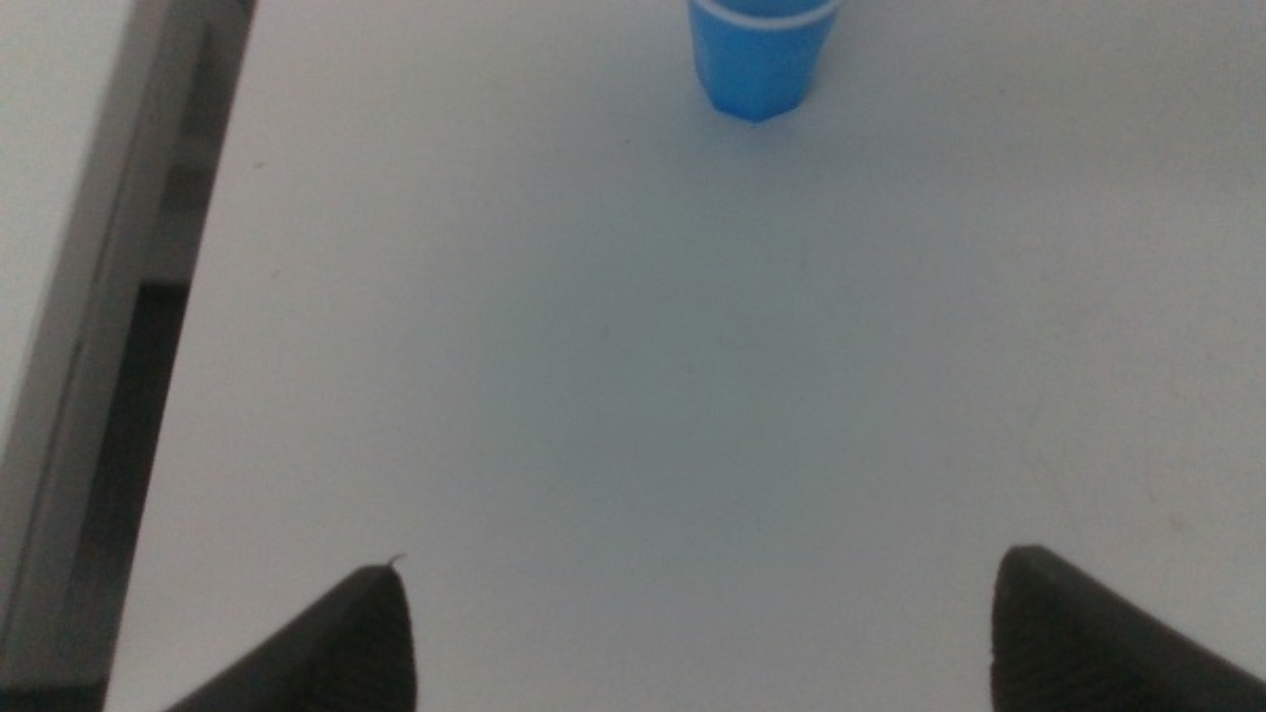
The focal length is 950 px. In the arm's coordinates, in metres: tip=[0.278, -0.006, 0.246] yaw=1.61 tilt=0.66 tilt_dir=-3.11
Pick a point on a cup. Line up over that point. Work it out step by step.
Cup: pixel (761, 51)
Going straight down, the gripper lands at: (699, 642)
Error right in the picture ≈ 0.031 m
Error up in the picture ≈ 0.206 m
Picture right, in the arm's axes = (cos(yaw), sin(yaw)) = (cos(1.61), sin(1.61)) = (-0.039, 0.999)
Picture up, in the arm's axes = (-sin(yaw), cos(yaw)) = (-0.999, -0.039)
Move = error right * picture right + error up * picture up = 0.031 * (-0.039, 0.999) + 0.206 * (-0.999, -0.039) = (-0.207, 0.023) m
Target = tip + move = (0.278, -0.006) + (-0.207, 0.023) = (0.071, 0.017) m
Distance to move = sqrt((-0.207)^2 + 0.023^2) = 0.208 m
Lined up already (within 0.02 m)? 0.208 >= 0.02, so no
